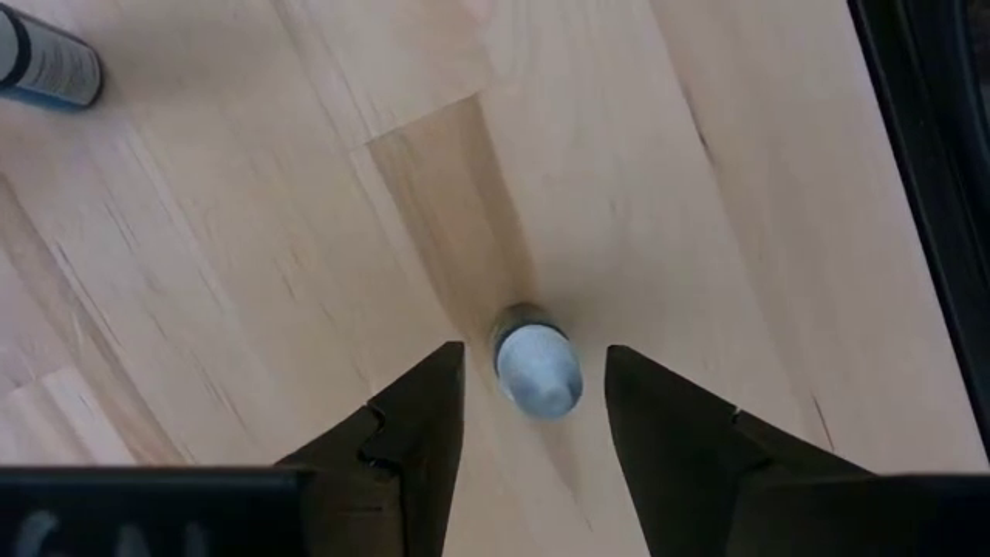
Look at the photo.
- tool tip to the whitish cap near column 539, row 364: 1.4 cm
